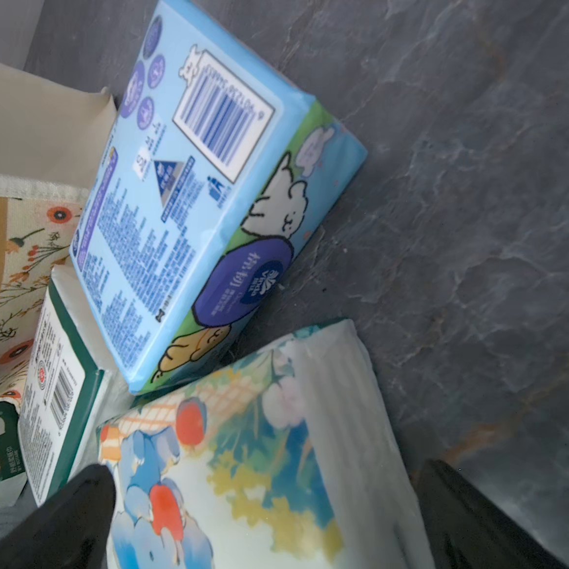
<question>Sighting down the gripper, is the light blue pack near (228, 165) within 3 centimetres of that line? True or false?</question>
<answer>False.</answer>
